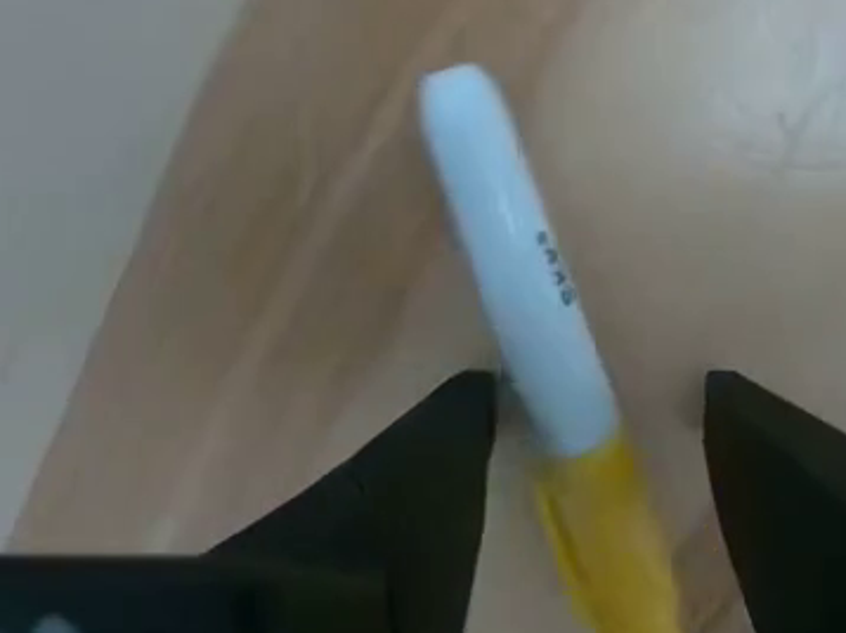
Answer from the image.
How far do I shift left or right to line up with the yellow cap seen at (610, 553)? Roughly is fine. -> 1mm right
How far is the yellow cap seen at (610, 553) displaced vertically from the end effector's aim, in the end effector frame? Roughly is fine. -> 15mm down
